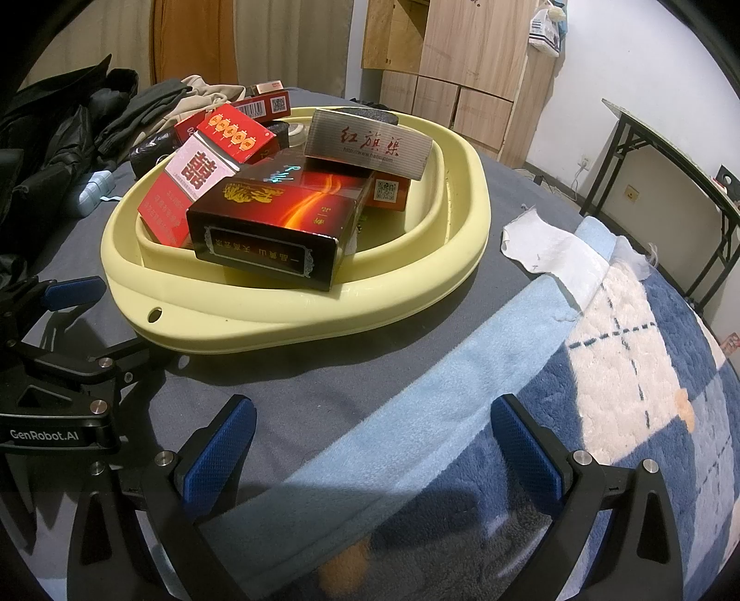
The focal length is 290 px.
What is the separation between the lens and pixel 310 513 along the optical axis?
74 millimetres

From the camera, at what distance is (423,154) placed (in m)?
0.110

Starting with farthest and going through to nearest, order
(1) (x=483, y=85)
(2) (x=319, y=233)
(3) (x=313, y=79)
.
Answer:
(3) (x=313, y=79) > (1) (x=483, y=85) > (2) (x=319, y=233)

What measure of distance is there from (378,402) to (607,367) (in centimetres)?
12.2

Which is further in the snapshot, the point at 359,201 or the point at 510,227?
the point at 510,227

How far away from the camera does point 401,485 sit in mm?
83

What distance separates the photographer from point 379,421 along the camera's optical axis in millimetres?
97

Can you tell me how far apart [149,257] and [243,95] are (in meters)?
0.473

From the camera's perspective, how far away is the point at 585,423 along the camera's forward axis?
97 millimetres

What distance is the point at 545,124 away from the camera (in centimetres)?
124.4

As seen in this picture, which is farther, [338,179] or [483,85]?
[483,85]

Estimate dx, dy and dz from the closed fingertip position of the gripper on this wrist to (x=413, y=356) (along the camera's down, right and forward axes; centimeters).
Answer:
(-2.1, 1.6, -0.9)

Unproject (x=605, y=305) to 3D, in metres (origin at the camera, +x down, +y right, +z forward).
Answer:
(-0.008, 0.140, 0.129)

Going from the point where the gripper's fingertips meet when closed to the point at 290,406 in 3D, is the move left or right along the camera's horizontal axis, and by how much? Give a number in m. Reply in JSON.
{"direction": "left", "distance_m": 0.033}

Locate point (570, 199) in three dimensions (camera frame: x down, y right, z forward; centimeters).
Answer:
(-77.7, 129.2, 139.9)

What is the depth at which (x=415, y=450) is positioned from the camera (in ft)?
0.298

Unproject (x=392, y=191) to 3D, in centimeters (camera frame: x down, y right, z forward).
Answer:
(-6.5, 1.0, 13.4)

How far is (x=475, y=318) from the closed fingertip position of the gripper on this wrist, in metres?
0.062

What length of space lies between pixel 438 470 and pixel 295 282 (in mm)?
82

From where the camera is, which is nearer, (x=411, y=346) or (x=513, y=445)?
(x=513, y=445)

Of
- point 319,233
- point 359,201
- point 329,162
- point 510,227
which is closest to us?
point 319,233

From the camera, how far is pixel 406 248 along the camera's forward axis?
11.8 centimetres

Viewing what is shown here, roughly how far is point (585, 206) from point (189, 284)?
168.8 cm

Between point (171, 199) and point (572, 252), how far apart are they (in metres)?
0.256

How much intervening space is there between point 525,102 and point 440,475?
5.832 feet

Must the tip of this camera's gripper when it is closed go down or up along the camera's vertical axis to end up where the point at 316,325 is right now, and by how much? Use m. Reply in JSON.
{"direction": "up", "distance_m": 0.034}

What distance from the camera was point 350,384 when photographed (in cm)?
11.2
